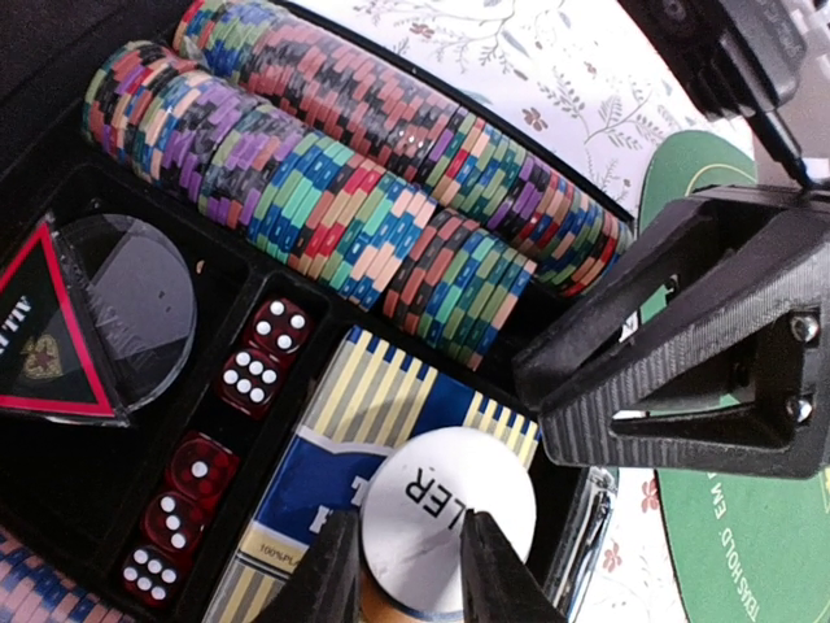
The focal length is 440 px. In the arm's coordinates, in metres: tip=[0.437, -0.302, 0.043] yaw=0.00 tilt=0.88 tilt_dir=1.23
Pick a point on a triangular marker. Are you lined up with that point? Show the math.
Triangular marker: at (52, 325)
Where the gripper would land, going straight down: (412, 529)
Gap right in the image ≈ -0.095 m
Gap up in the image ≈ 0.042 m
Image right, in the arm's axes = (cos(yaw), sin(yaw)) = (cos(0.00), sin(0.00)) = (1.000, 0.000)
Image up, in the arm's axes = (-sin(yaw), cos(yaw)) = (0.000, 1.000)
Move = gap right * image right + gap up * image up = -0.095 * (1.000, 0.000) + 0.042 * (0.000, 1.000) = (-0.095, 0.042) m
Target = tip + move = (0.437, -0.302) + (-0.095, 0.042) = (0.342, -0.260) m
Length of the move = sqrt((-0.095)^2 + 0.042^2) = 0.104 m
Lined up (within 0.02 m)? 0.104 >= 0.02, so no
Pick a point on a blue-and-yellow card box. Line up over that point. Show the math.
Blue-and-yellow card box: at (324, 454)
Where the gripper would land, going straight down: (412, 529)
Gap right in the image ≈ -0.019 m
Gap up in the image ≈ 0.018 m
Image right, in the arm's axes = (cos(yaw), sin(yaw)) = (cos(0.00), sin(0.00)) = (1.000, 0.000)
Image up, in the arm's axes = (-sin(yaw), cos(yaw)) = (0.000, 1.000)
Move = gap right * image right + gap up * image up = -0.019 * (1.000, 0.000) + 0.018 * (0.000, 1.000) = (-0.019, 0.018) m
Target = tip + move = (0.437, -0.302) + (-0.019, 0.018) = (0.418, -0.284) m
Length of the move = sqrt((-0.019)^2 + 0.018^2) = 0.026 m
Lined up before the move (within 0.02 m)? 0.026 >= 0.02, so no
